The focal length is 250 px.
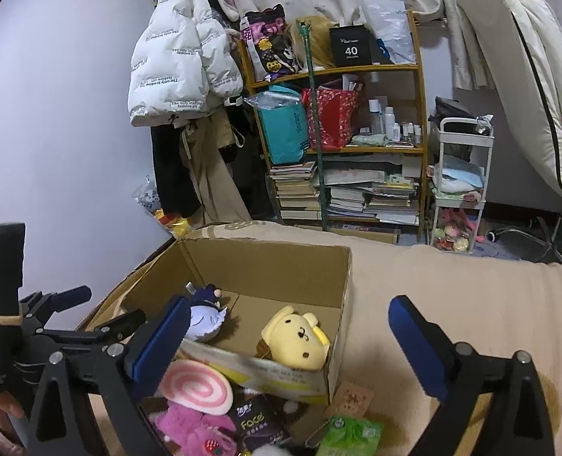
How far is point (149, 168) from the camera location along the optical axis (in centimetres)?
113.6

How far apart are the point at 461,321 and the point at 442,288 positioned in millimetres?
66

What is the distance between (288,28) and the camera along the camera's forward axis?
771 mm

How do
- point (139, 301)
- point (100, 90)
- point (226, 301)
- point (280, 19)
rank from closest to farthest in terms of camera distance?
point (139, 301) → point (226, 301) → point (280, 19) → point (100, 90)

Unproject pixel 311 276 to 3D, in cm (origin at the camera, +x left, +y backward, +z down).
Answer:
(-3.7, -29.6, 6.0)

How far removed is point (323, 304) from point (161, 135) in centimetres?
97.7

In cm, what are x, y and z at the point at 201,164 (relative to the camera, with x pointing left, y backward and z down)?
(36.4, -106.2, -29.1)

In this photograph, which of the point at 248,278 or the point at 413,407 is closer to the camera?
the point at 413,407

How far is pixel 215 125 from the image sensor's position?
1023 mm

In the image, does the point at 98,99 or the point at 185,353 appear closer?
the point at 185,353

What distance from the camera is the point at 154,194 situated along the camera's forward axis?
1.08 m

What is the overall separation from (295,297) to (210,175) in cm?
91.0

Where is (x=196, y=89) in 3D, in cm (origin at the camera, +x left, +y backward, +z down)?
(29.2, -71.0, -47.2)

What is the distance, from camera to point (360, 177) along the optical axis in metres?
0.99

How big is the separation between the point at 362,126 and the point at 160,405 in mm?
1143

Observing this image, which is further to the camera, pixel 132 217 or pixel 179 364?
pixel 132 217

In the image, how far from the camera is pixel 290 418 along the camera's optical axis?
20.7 centimetres

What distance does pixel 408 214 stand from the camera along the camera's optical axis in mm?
963

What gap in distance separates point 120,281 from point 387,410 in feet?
4.36

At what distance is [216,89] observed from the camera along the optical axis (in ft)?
2.71

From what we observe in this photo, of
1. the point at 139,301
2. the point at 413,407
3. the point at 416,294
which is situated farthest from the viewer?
the point at 416,294

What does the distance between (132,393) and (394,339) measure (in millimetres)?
291

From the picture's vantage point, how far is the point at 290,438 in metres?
0.17
